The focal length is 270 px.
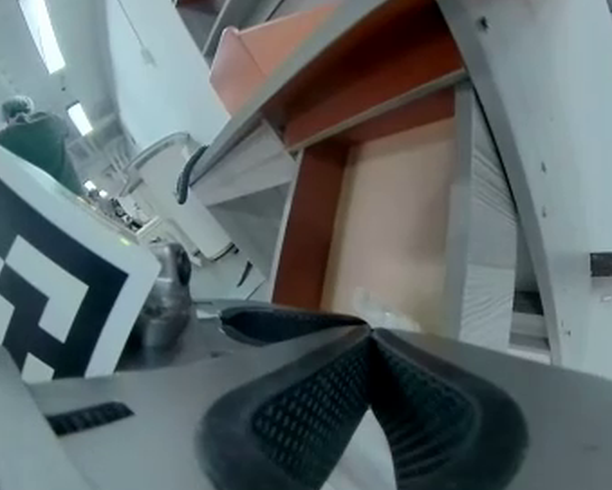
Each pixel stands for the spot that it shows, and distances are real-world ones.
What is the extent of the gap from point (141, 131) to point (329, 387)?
3.94 m

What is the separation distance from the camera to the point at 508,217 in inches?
5.10

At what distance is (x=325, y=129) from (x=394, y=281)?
0.445 ft

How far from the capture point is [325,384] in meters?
0.09

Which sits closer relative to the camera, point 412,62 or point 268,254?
point 412,62

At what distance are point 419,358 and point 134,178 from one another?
2085mm

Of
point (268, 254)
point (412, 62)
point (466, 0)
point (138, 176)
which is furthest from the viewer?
point (138, 176)

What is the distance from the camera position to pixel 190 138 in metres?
1.79

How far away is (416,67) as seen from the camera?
123 mm

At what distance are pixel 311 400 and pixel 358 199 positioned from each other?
210mm

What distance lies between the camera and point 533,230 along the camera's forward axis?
13.5 centimetres

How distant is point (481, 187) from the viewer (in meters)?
0.11

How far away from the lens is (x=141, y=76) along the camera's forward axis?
179.9 cm

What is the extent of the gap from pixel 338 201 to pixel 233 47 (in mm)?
191

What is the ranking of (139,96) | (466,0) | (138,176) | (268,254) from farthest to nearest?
(139,96) → (138,176) → (268,254) → (466,0)

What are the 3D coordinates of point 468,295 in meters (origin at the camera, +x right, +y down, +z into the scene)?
(0.071, 0.025, 0.107)

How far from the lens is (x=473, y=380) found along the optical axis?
0.209ft

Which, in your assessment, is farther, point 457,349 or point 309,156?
point 309,156

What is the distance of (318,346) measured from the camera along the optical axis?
95mm

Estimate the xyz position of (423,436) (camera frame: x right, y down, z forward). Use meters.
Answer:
(0.035, 0.065, 0.078)

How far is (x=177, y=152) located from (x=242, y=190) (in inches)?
51.66

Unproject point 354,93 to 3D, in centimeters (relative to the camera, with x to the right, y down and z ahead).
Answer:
(3.1, -10.8, 17.1)

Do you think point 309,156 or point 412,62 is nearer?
point 412,62
